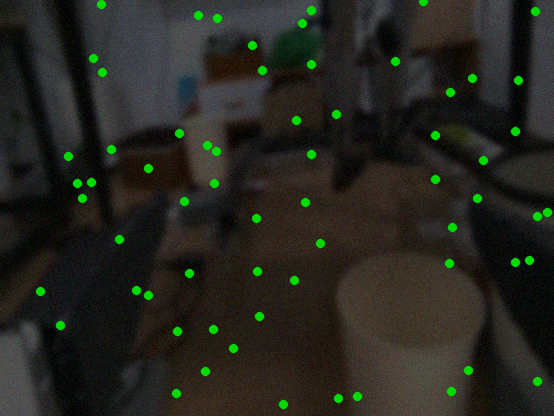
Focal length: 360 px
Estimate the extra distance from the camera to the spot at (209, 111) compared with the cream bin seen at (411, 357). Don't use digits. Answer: One hundred eighty-seven centimetres.
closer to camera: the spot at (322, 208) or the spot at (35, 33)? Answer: The spot at (322, 208).
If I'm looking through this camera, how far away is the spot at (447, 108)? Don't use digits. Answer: Two hundred twenty centimetres.
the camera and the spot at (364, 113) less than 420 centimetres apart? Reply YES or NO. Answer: YES.
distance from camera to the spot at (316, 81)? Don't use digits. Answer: Two hundred seventeen centimetres.
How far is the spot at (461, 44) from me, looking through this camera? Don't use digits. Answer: Two hundred thirty centimetres.
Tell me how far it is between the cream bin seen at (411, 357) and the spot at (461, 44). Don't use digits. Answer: Two hundred twenty-eight centimetres.
